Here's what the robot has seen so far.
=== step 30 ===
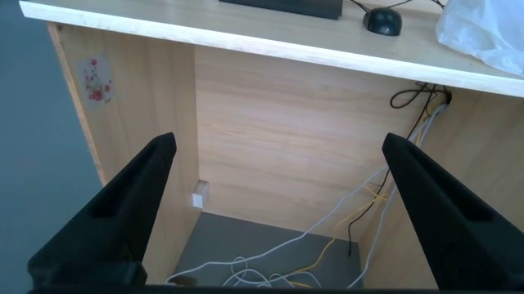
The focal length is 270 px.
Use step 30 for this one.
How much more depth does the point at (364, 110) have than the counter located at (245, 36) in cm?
around 51.0 cm
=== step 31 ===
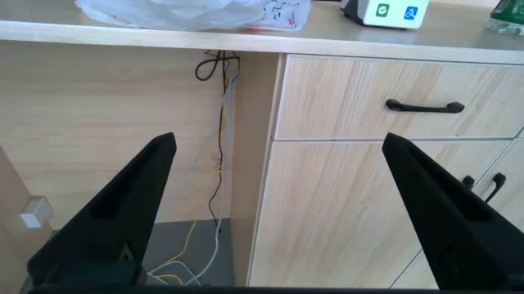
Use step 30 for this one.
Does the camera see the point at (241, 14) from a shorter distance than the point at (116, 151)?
yes
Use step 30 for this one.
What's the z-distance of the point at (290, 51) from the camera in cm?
around 30.3 cm
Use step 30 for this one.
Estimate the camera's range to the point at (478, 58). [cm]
around 33.0 cm
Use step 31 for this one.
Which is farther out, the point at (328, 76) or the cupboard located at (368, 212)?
the cupboard located at (368, 212)
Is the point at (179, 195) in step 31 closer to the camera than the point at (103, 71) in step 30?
no
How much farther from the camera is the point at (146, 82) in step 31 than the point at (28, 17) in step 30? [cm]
41.4 cm
